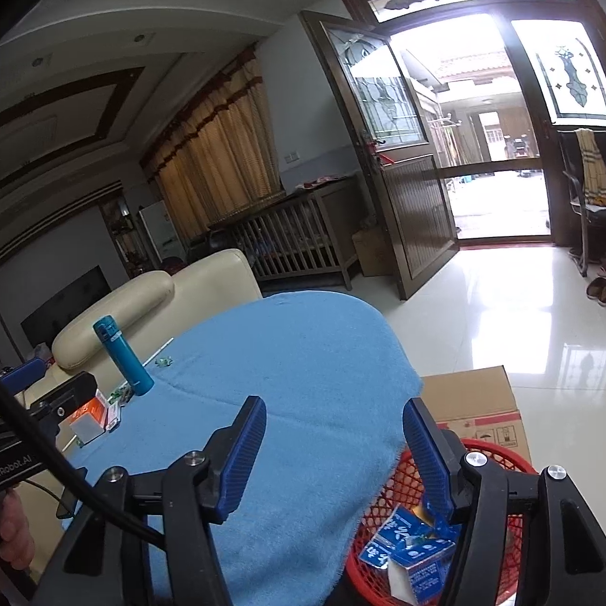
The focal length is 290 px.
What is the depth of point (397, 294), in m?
2.018
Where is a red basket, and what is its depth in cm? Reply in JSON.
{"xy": [404, 489], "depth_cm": 35.4}
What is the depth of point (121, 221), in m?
3.503
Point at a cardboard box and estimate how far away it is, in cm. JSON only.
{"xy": [373, 249], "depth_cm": 228.2}
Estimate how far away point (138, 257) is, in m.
3.813
